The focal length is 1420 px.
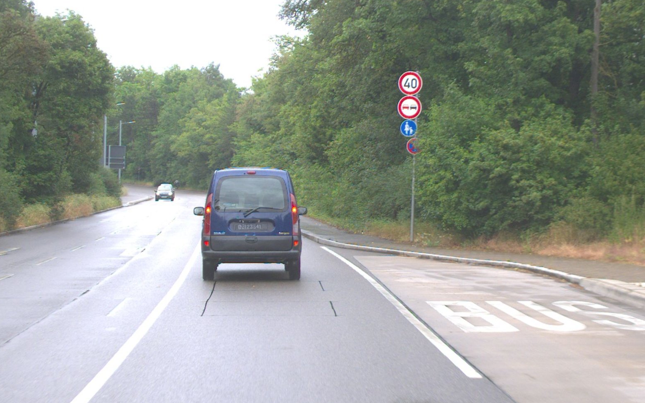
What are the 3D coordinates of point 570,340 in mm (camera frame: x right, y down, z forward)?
(2483, 1389, 14190)

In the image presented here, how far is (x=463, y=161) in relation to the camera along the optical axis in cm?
3261

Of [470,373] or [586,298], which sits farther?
[586,298]

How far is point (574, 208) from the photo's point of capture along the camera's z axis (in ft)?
99.4

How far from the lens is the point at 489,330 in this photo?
15.2 m

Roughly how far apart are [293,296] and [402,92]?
958 inches

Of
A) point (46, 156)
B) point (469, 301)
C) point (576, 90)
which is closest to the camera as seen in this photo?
point (469, 301)

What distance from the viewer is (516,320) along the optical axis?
16204 millimetres

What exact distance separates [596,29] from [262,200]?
58.3 feet

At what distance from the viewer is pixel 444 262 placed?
1110 inches

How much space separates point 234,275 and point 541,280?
513 cm

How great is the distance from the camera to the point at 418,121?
3571 centimetres

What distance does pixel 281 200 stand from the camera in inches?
868

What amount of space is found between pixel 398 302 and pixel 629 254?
989 cm

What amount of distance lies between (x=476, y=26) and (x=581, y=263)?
39.9 feet

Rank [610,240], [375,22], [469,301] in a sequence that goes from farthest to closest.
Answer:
[375,22] > [610,240] > [469,301]

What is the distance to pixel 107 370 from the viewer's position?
11659 mm

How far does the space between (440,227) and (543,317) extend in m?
19.6

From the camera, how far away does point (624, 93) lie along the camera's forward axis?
1447 inches

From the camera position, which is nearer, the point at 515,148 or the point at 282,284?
the point at 282,284

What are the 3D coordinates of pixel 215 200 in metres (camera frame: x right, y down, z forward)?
(-1.67, -0.02, 22.12)

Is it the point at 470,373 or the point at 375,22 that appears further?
the point at 375,22

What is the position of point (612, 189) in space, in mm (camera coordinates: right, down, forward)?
(6355, -261, 30942)
